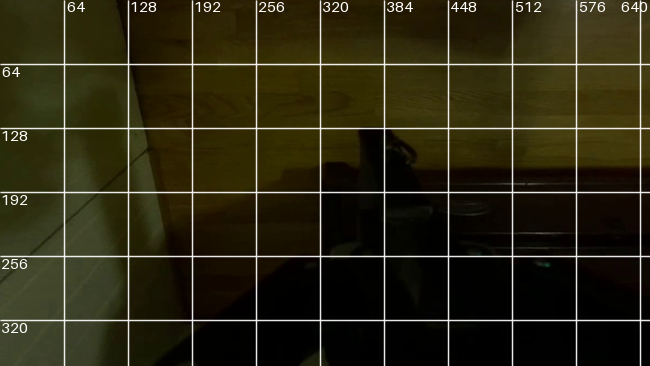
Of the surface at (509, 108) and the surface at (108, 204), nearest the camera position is the surface at (108, 204).
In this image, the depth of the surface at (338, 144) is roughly 96.1 cm.
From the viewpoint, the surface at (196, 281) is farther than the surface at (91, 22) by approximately 41.7 cm.
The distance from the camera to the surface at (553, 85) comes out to 89.7 cm.
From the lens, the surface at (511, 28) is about 84.6 cm away.
